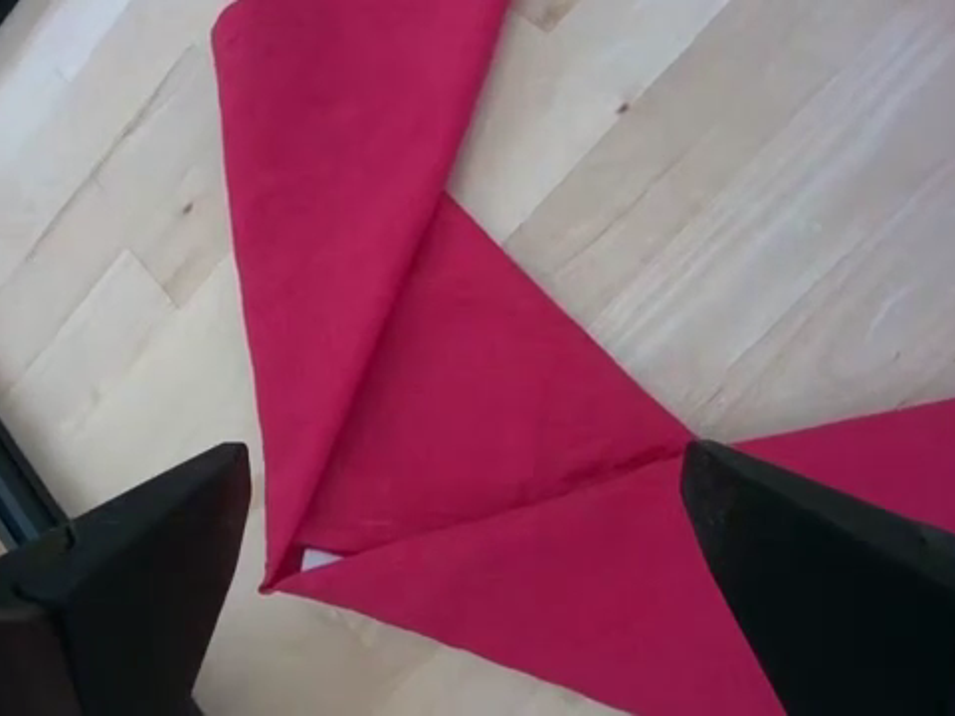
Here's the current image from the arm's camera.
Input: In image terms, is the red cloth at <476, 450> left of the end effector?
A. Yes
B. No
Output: B.
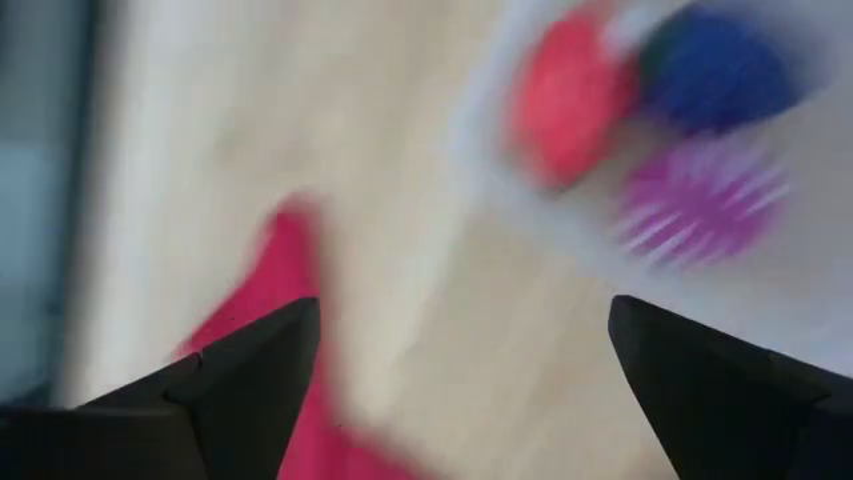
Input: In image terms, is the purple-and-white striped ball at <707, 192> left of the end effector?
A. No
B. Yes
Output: A.
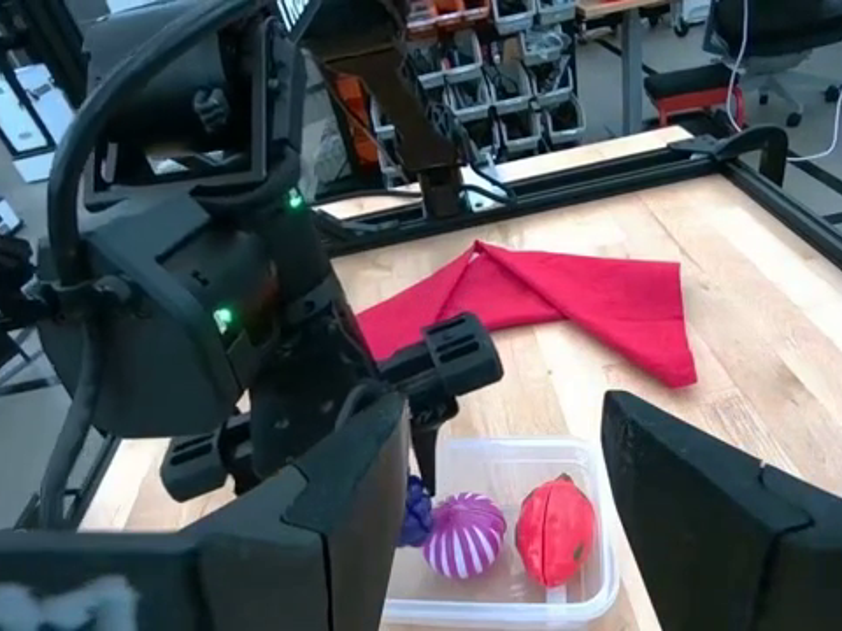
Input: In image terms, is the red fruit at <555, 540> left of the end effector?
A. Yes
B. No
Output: B.
